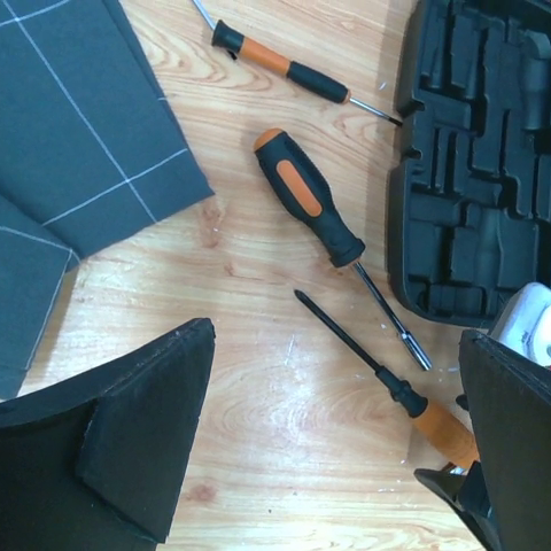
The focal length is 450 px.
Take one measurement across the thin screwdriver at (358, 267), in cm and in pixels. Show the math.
Real size: about 19.9 cm
Edge pixels: (263, 134), (429, 367)
Apparent size = sqrt((429 - 263)^2 + (367 - 134)^2) = 286 px
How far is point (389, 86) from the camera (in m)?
0.328
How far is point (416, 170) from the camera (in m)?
0.299
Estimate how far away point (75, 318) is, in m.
0.254
